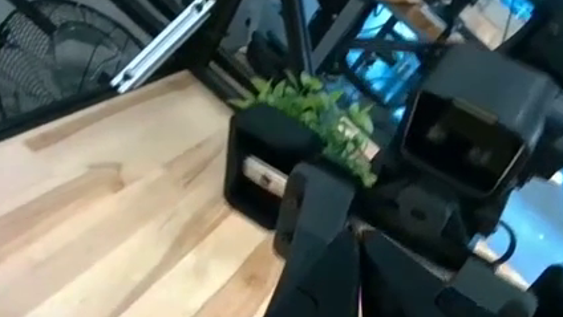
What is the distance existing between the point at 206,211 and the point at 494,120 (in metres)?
0.368

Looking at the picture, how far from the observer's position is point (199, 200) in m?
0.478

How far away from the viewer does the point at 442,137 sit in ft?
0.541

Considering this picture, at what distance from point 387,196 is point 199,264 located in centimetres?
28.5

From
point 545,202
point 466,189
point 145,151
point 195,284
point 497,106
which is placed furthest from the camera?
point 545,202

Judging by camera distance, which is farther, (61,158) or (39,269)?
(61,158)

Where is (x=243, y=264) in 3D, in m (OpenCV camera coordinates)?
(-0.038, 0.111, 0.450)

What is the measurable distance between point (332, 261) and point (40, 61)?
130.6 centimetres

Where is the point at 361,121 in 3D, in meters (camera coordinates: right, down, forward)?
(0.083, -0.038, 0.444)

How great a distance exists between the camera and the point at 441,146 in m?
0.168

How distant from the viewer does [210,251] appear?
441 millimetres

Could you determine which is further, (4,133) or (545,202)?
(545,202)

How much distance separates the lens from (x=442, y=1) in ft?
5.104

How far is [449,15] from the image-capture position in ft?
5.009

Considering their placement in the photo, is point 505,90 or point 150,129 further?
point 150,129

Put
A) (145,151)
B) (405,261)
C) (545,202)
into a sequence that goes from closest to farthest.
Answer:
1. (405,261)
2. (145,151)
3. (545,202)

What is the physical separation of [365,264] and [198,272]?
14.06 inches

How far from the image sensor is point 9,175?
0.396m

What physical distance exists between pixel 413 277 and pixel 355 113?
0.378m

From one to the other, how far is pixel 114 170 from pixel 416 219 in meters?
0.353

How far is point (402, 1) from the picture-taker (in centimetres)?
148.5

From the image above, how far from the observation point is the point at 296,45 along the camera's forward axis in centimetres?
51.4

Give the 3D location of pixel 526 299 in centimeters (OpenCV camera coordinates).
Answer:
(8.6, 4.9, 14.1)
